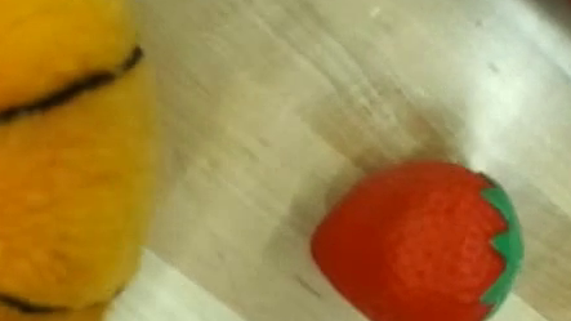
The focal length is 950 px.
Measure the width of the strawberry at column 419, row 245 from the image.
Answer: Probably around 45 millimeters.
